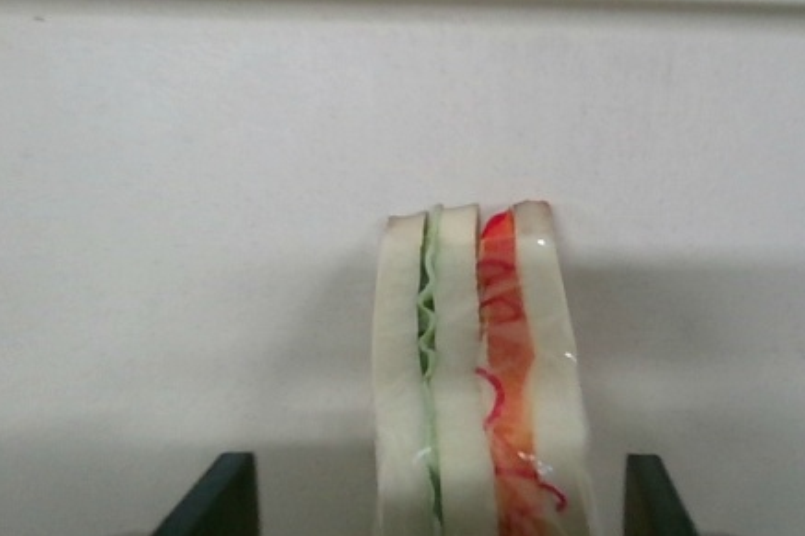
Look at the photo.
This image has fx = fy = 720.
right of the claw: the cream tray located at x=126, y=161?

no

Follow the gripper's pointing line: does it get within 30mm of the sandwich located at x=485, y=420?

yes

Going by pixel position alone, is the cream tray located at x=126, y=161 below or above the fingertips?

above

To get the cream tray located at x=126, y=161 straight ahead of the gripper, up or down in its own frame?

up

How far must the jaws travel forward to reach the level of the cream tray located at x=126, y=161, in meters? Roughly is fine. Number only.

0.05

